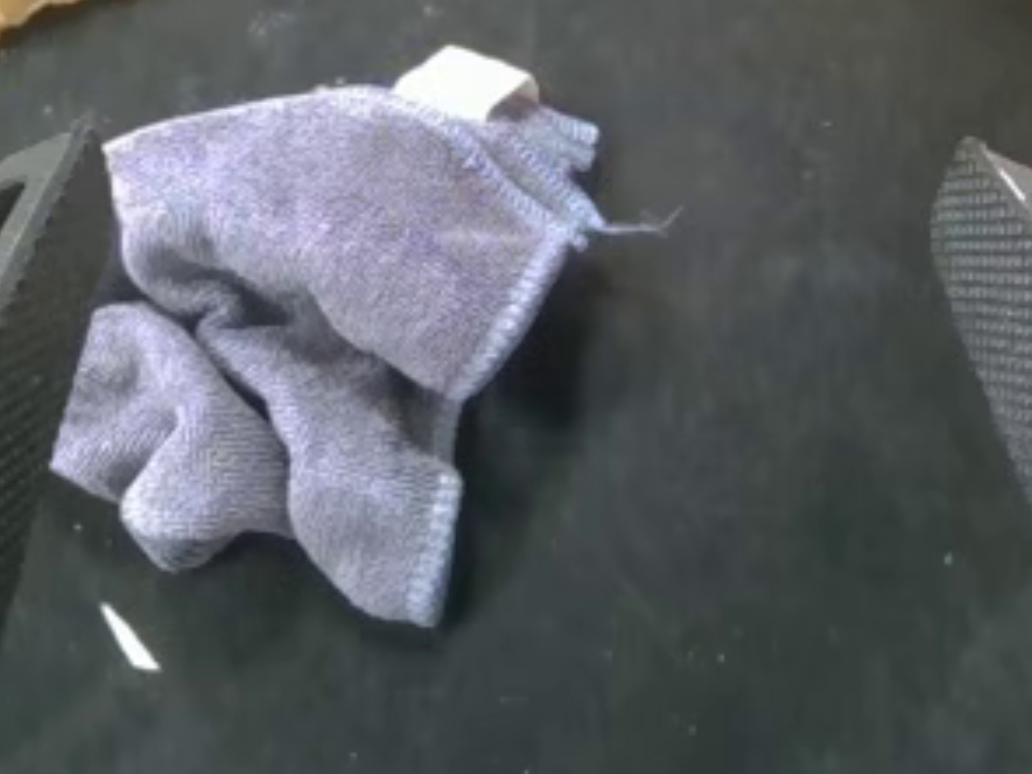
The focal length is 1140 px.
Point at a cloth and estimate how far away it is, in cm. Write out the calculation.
Pixel: (323, 341)
Edges: (163, 569), (463, 55)
Size in pixels = sqrt((463 - 163)^2 + (569 - 55)^2) = 595 px
Actual size ≈ 13.7 cm
Distance = focal length * actual size / size in pixels = 1140 * 13.7 / 595 = 26.2 cm
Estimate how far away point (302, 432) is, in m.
0.240
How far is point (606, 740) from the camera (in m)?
0.229
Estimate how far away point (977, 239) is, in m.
0.117
